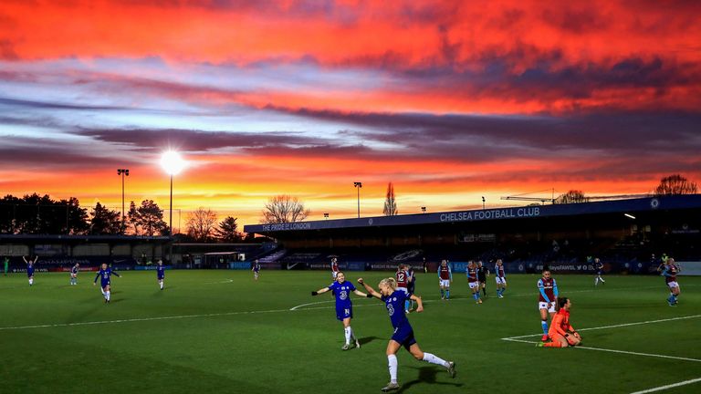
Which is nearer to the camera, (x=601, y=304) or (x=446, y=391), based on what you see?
(x=446, y=391)

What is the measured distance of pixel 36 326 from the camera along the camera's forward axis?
24.7 m

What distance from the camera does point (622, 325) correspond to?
76.1ft

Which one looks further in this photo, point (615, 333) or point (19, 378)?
point (615, 333)

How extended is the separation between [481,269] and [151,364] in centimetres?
2283

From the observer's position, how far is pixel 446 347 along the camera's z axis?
60.4ft

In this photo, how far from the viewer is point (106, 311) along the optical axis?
99.5 feet

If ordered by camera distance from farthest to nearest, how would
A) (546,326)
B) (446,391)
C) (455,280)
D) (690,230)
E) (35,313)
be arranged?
1. (690,230)
2. (455,280)
3. (35,313)
4. (546,326)
5. (446,391)

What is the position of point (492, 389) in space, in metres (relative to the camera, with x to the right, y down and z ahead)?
(2.75, 3.73, 12.90)

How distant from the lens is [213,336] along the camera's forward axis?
21188 mm

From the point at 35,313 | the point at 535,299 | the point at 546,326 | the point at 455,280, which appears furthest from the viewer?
the point at 455,280

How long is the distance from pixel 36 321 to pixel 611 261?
5777 cm

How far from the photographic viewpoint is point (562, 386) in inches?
518

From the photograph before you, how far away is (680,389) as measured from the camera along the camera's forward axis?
1281 cm

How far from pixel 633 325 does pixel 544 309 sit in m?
4.95

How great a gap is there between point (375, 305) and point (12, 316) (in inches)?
625

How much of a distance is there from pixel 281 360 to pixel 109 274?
22578 mm

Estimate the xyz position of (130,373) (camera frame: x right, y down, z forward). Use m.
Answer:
(-4.93, 3.97, 14.98)

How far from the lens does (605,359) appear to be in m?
16.1

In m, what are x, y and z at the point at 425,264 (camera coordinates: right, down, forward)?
(9.01, 8.14, 79.81)

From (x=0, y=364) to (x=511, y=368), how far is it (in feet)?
40.2

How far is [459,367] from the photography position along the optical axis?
15.4 meters

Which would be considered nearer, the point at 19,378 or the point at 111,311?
the point at 19,378
